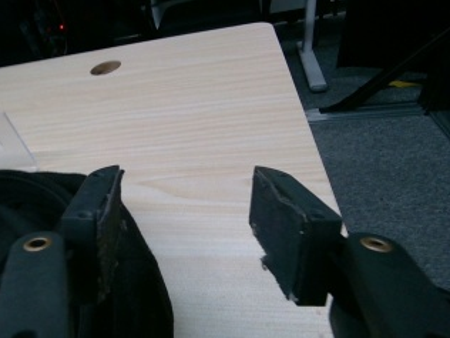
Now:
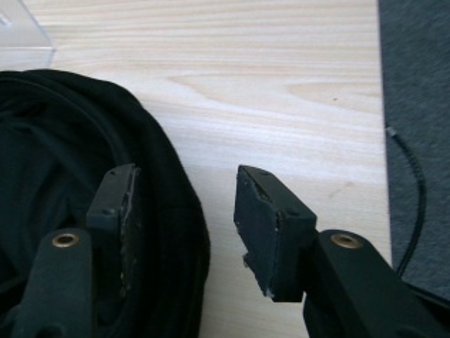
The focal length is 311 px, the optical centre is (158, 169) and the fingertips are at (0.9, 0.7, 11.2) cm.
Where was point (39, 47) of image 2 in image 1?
[25, 167]
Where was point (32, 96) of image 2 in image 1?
[9, 195]
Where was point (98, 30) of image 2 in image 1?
[79, 152]
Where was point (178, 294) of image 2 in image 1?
out of view
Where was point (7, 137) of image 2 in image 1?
out of view
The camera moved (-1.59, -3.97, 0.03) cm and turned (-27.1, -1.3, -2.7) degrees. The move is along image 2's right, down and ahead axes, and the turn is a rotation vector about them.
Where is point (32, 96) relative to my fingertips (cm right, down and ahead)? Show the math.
Same point in image 1: (9, 195)
Lens distortion: small
Without the rotation = (9, 195) rotated by (27.1, 1.3, 2.7) degrees = (8, 34)
Parallax in y = 34 − 96 = -62 px
Pixels from centre = 34 − 169 = -135 px
Depth = (focal length × move down − pixels from centre × move ahead) ÷ parallax = (311 × (-3.97) − (-135) × 0.03) ÷ (-62) = (-1234.67 − (-4.05)) ÷ (-62) = -1230.62 ÷ (-62) = 19.8 cm
Right of the camera = (x − centre x) × depth ÷ focal length = (32 − 158) × 19.8 ÷ 311 = -8.0 cm
Down from the camera = (y − centre y) × depth ÷ focal length = (96 − 169) × 19.8 ÷ 311 = -4.6 cm
Offset = (right, down, depth) − fingertips = (-8.0, -4.6, 19.8) − (0.9, 0.7, 11.2) = (-8.9, -5.3, 8.6) cm
Would closing now pinch that exact spot? no
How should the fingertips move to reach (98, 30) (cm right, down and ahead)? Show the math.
Same point in image 1: (79, 152)
Lens distortion: small
Without the rotation = (79, 152) rotated by (27.1, 1.3, 2.7) degrees = (80, -16)
Parallax in y = -16 − 30 = -46 px
Pixels from centre = -16 − 169 = -185 px
Depth = (focal length × move down − pixels from centre × move ahead) ÷ parallax = (311 × (-3.97) − (-185) × 0.03) ÷ (-46) = (-1234.67 − (-5.55)) ÷ (-46) = -1229.12 ÷ (-46) = 26.7 cm
Right of the camera = (x − centre x) × depth ÷ focal length = (98 − 158) × 26.7 ÷ 311 = -5.2 cm
Down from the camera = (y − centre y) × depth ÷ focal length = (30 − 169) × 26.7 ÷ 311 = -11.9 cm
Offset = (right, down, depth) − fingertips = (-5.2, -11.9, 26.7) − (0.9, 0.7, 11.2) = (-6.1, -12.6, 15.5) cm
Would closing now pinch that exact spot? no
